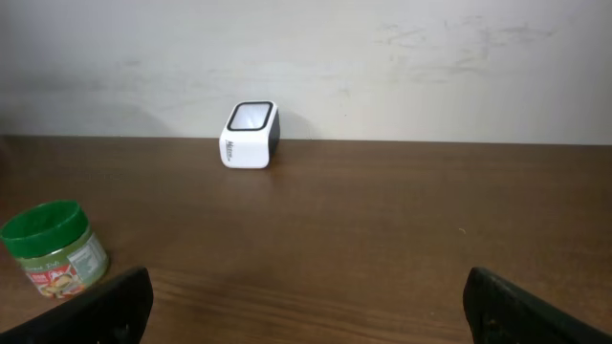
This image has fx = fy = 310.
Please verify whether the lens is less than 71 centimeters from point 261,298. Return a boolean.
True
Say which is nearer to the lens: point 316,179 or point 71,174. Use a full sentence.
Between point 71,174 and point 316,179, the nearer to the camera turns out to be point 316,179.
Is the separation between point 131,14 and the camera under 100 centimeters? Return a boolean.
True
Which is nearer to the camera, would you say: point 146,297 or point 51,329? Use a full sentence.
From the camera's viewpoint, the closer of point 146,297 and point 51,329 is point 51,329.
